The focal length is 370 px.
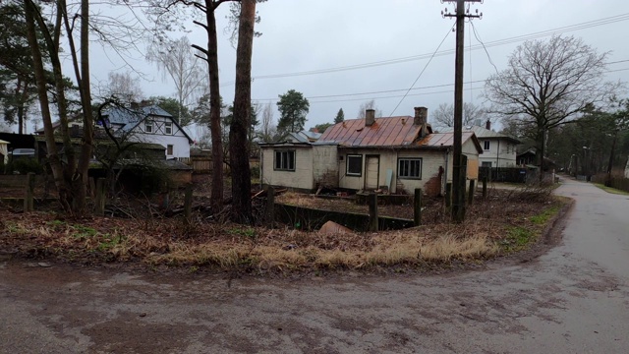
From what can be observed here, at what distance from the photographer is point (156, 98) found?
57.5 meters

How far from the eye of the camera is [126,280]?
4340mm

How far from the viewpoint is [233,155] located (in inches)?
427

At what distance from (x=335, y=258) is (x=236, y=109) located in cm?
653

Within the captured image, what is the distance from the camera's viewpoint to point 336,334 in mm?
3314

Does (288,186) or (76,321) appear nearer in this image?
(76,321)

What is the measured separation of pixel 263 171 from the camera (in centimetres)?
2656

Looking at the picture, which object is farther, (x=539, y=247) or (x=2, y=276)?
(x=539, y=247)

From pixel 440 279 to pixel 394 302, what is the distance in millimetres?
1351

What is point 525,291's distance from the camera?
16.2 feet

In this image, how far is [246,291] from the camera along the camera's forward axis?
4227 millimetres

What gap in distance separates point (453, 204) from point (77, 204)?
9484mm

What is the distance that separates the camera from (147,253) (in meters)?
5.29

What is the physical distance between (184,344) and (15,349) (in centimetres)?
120

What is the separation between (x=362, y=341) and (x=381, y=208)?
13.9 meters

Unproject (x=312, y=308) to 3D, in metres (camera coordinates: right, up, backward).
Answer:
(-0.03, -1.36, -3.87)

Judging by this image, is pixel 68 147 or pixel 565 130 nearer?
pixel 68 147

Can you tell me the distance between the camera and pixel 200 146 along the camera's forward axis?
201ft

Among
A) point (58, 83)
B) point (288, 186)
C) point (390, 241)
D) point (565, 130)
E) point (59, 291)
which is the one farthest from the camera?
point (565, 130)

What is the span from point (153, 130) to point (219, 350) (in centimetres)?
4482

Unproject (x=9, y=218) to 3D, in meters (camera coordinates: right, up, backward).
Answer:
(-5.95, -0.81, -7.27)

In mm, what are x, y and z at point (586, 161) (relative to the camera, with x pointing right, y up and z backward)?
(54039, 3029, -74062)

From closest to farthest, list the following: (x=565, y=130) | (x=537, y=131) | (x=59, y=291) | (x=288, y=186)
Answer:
(x=59, y=291)
(x=288, y=186)
(x=537, y=131)
(x=565, y=130)
